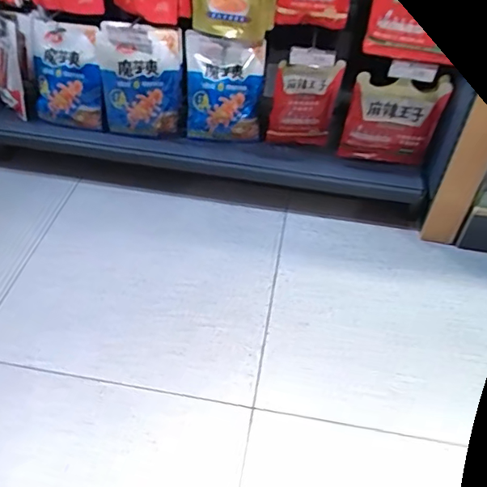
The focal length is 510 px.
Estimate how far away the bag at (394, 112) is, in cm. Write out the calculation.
Edges: (337, 155), (449, 76)
Actual span ≈ 33.4 cm
Span in the image = sqrt((449 - 337)^2 + (155 - 76)^2) = 137 px
Distance from the camera = focal length * actual span / span in the image = 510 * 33.4 / 137 = 124.3 cm
